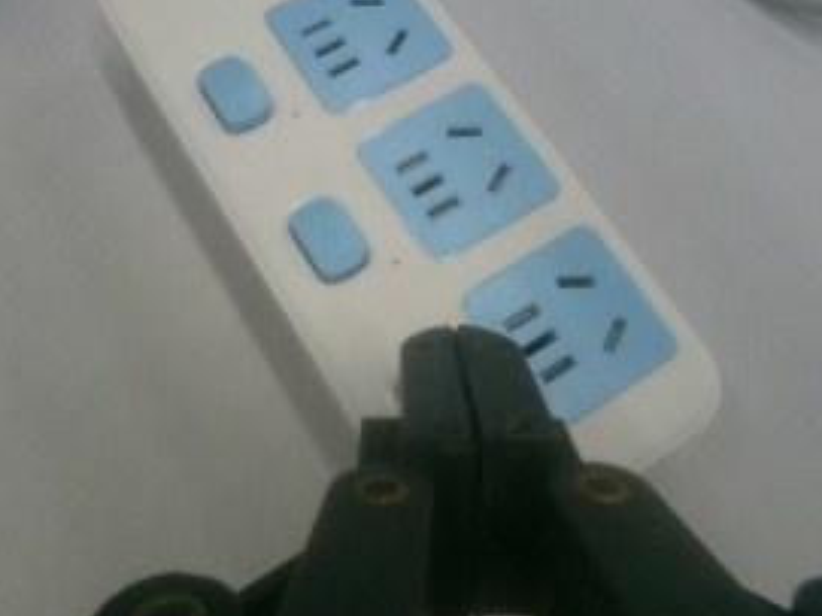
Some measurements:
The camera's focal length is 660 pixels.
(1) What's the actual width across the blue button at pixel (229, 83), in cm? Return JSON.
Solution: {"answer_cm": 1.1}
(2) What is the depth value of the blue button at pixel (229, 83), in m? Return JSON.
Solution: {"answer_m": 0.146}
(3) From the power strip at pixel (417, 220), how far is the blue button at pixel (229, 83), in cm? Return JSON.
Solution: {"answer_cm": 5.2}
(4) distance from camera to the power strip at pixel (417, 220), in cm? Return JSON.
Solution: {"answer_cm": 14.1}
